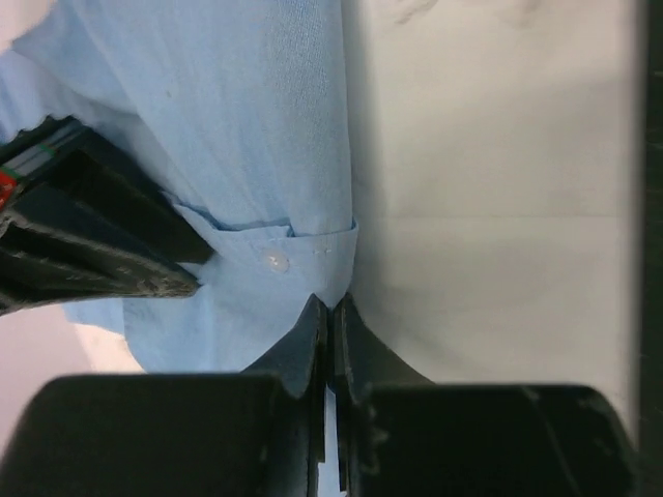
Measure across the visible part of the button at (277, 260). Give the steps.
Actual span: about 1.2 cm
Edges: (267, 251), (287, 270)
Span in the image = sqrt((287 - 267)^2 + (270 - 251)^2) = 28 px
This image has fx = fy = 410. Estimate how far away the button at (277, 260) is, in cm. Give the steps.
Depth = focal length * actual span / span in the image = 410 * 1.2 / 28 = 17.6 cm
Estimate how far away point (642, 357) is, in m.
0.10
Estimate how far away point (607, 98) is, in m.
0.09
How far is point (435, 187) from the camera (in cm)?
12.7
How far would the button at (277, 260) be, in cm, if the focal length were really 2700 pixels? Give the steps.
Depth = focal length * actual span / span in the image = 2700 * 1.2 / 28 = 115.7 cm
